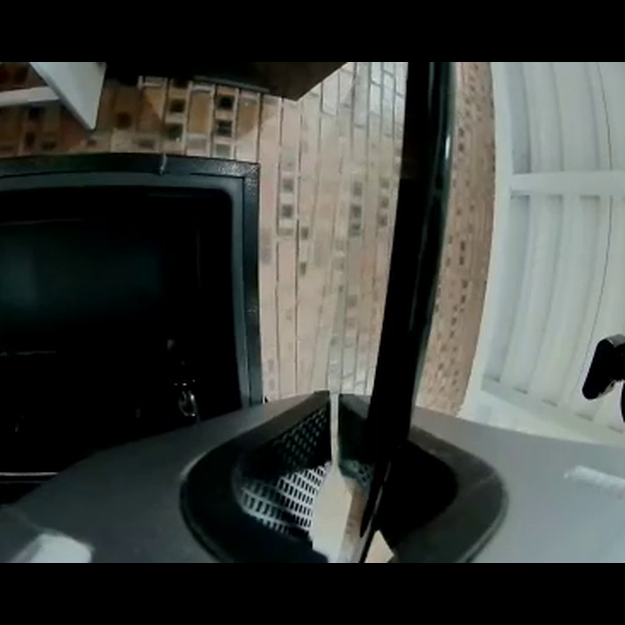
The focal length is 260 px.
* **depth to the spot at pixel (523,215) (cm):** 128.6
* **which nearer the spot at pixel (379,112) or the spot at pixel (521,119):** spot at pixel (379,112)
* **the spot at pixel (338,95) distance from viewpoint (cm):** 59.0
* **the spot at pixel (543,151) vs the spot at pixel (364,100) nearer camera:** spot at pixel (364,100)
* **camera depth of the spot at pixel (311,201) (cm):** 66.5
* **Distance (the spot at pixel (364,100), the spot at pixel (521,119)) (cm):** 144.5
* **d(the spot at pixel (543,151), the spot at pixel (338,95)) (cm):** 150.2
